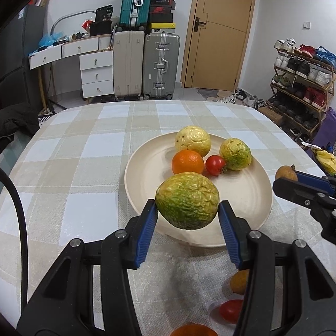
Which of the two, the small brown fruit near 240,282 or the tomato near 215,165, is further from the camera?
The tomato is deeper.
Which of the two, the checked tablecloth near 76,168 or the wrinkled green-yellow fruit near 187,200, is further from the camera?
The checked tablecloth is deeper.
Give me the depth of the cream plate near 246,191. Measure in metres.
It's about 0.216 m away.
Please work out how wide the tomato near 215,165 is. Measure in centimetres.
2.7 cm, roughly.
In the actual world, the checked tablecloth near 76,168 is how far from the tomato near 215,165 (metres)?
I'd say 0.214 m.
